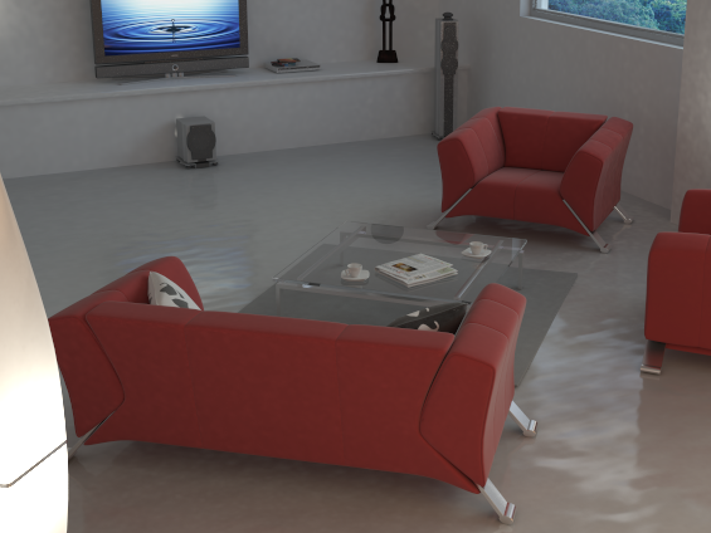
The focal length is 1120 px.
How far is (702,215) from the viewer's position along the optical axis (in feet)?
20.1

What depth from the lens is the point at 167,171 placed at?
9.35 meters

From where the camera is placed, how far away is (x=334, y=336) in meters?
4.15

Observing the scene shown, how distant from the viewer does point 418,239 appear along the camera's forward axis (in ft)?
21.8

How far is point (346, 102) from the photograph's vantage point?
1021 cm

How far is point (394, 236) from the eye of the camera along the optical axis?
21.9 ft

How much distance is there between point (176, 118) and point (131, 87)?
17.9 inches

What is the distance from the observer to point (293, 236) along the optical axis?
7658 mm

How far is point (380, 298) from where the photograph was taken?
591cm

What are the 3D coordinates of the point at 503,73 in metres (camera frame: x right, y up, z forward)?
(1.35, 1.76, 10.03)

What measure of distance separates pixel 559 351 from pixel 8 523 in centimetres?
369

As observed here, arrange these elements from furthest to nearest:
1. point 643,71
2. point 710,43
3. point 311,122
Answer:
point 311,122 → point 643,71 → point 710,43

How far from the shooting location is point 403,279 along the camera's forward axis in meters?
5.91

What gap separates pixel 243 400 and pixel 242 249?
10.3ft

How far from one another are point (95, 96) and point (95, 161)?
1.85 ft

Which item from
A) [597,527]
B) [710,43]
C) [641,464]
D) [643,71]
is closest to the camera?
[597,527]

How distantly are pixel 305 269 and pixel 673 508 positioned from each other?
8.30 ft

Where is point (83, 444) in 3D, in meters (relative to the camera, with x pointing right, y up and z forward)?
(-1.12, -0.73, 4.72)

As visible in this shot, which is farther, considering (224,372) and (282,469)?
(282,469)

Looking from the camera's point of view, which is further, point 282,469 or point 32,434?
point 282,469

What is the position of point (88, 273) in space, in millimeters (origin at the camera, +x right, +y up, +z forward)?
(-1643, -38, 7005)

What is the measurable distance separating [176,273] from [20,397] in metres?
2.56

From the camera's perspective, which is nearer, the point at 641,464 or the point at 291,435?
the point at 291,435
